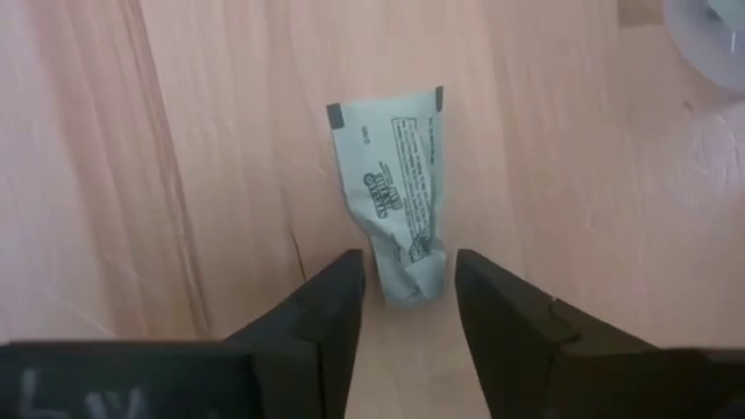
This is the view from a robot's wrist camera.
[request] the light green Stevia packet at <387, 128> how wide
Answer in mm. Roughly is fine.
[reply] 26
[request] The length of the light green Stevia packet at <387, 128> is what? Answer in mm. Roughly is fine.
[reply] 56
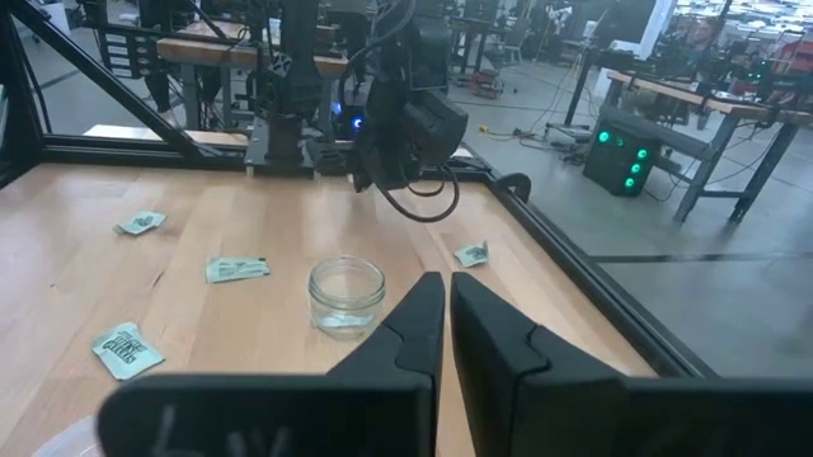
[request] the jar how wide
Answer in mm. Roughly is fine.
[reply] 65
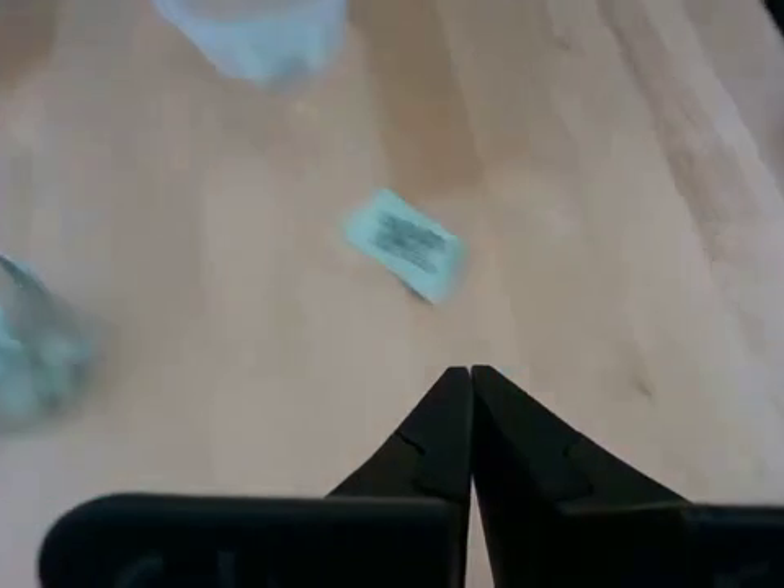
[request] the pale green packet how wide
Answer in mm. Roughly is fine.
[reply] 33
